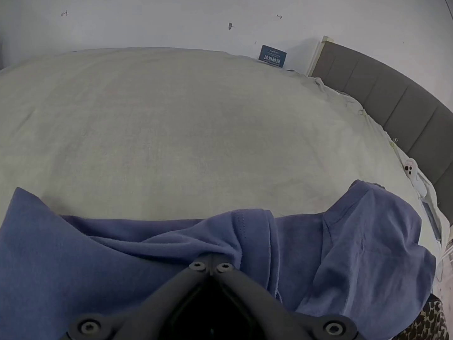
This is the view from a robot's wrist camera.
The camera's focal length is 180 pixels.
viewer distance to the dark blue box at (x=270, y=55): 91.7 cm
